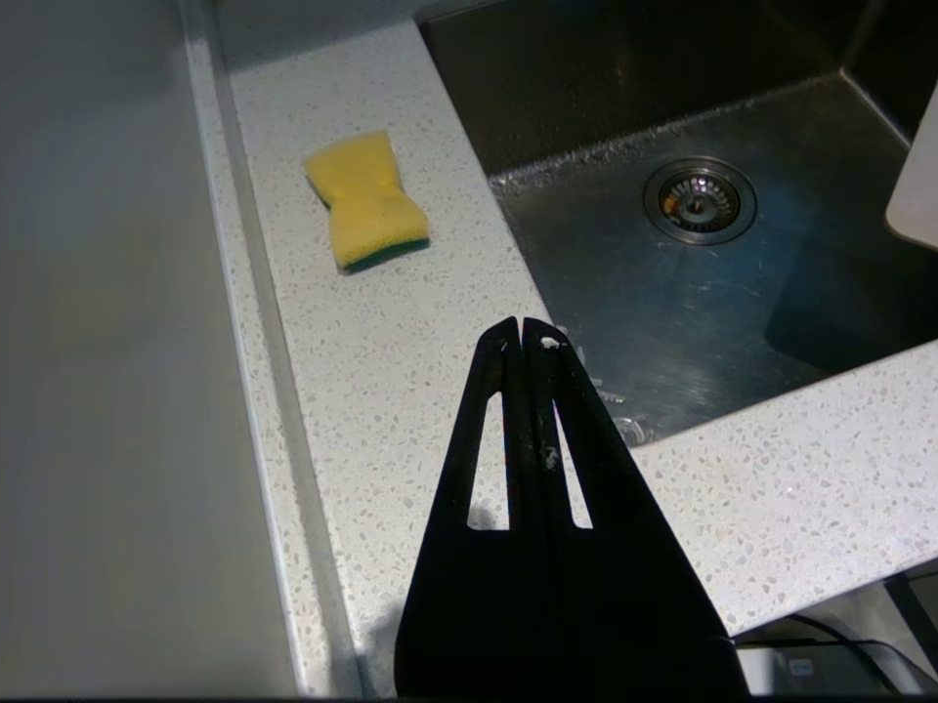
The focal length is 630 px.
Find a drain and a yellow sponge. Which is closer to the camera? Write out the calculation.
Drain: at (698, 193), depth ~ 62.5 cm
Yellow sponge: at (380, 226), depth ~ 38.7 cm
Depths: 38.7 < 62.5
Closer: yellow sponge
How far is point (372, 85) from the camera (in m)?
0.477
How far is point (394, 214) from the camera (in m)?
0.390
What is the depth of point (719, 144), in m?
0.649
